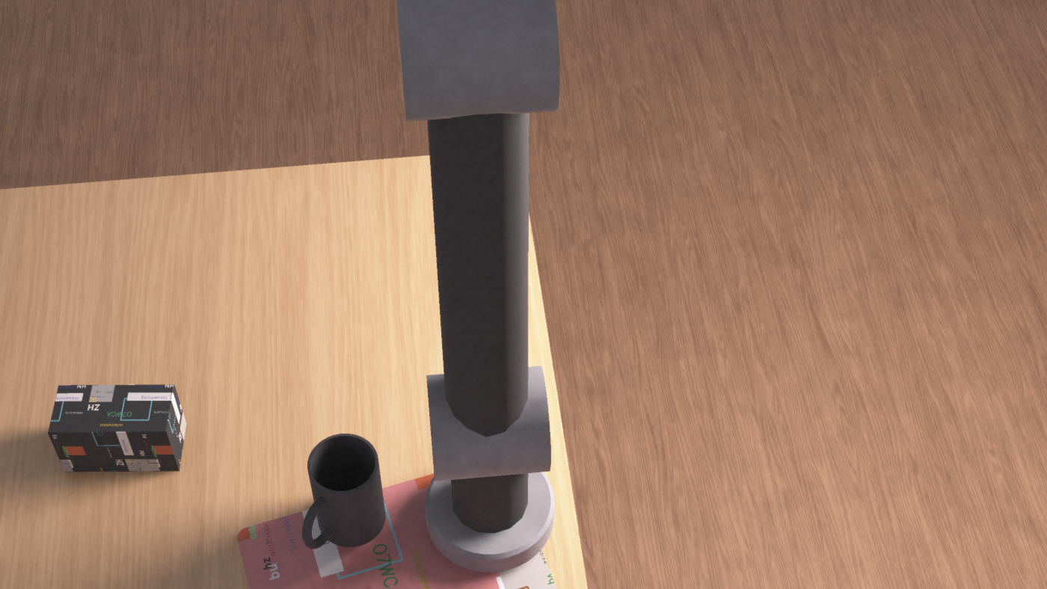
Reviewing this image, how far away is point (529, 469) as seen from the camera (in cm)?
144.5

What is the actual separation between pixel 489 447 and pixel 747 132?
1.796 m

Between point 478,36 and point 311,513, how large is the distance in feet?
2.042

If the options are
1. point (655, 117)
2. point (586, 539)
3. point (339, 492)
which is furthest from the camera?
point (655, 117)

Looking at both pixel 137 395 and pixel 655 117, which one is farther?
pixel 655 117

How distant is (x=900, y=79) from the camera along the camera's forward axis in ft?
10.430

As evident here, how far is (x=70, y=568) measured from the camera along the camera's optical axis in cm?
156.8

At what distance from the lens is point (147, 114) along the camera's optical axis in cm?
310.4

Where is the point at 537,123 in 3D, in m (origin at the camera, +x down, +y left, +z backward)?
(-0.351, -0.028, -3.093)

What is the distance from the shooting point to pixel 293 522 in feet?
5.254

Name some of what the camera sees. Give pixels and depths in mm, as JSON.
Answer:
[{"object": "mug", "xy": [347, 508], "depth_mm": 1521}]

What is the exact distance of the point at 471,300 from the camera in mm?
1271

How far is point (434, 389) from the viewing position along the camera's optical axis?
1.428 metres

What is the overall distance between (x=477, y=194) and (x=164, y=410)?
583 millimetres

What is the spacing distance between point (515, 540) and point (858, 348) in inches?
53.01

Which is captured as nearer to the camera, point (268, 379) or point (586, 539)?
point (268, 379)

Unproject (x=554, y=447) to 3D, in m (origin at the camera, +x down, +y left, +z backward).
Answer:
(0.169, -0.034, -1.664)

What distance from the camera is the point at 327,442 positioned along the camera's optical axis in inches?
60.67
